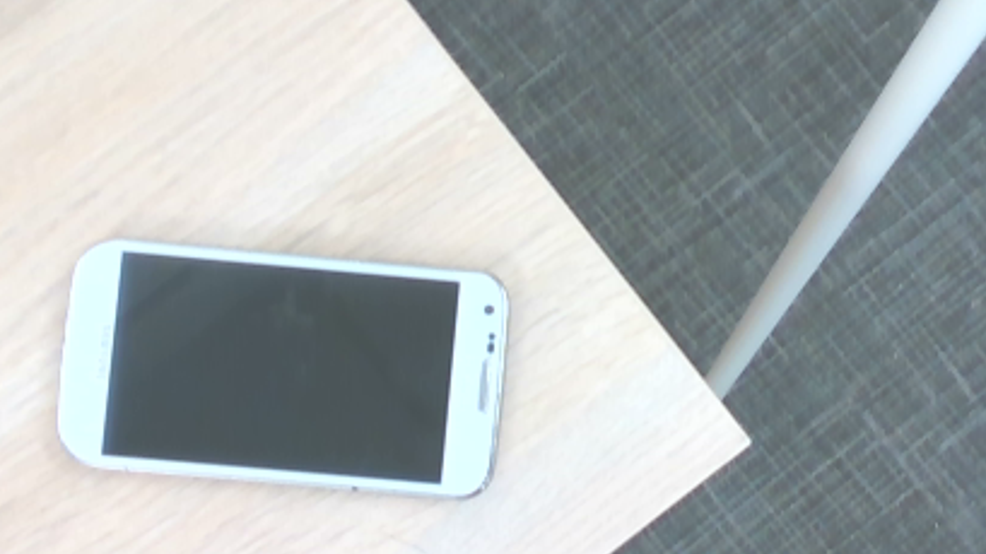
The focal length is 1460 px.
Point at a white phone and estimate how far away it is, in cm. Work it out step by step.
Location: (283, 364)
Endpoints: (64, 349), (501, 390)
Apparent size = sqrt((501 - 64)^2 + (390 - 349)^2) = 439 px
Physical size: about 13.1 cm
Depth = focal length * physical size / apparent size = 1460 * 13.1 / 439 = 43.6 cm
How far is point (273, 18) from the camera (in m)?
0.447
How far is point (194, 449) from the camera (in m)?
0.436
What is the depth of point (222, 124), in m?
0.446
